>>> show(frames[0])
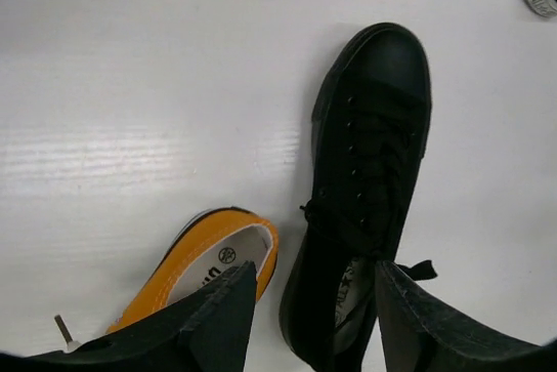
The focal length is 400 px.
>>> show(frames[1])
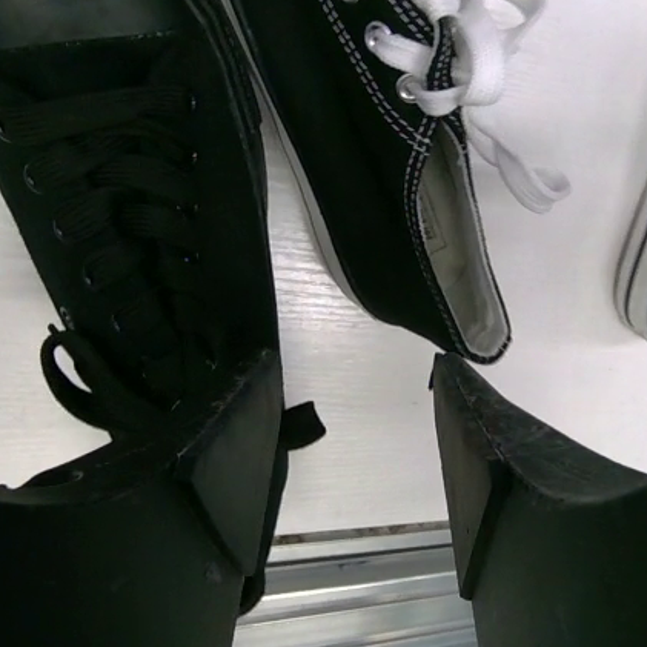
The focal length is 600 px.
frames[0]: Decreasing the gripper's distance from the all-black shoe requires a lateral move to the right.
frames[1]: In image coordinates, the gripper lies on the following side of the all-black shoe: right.
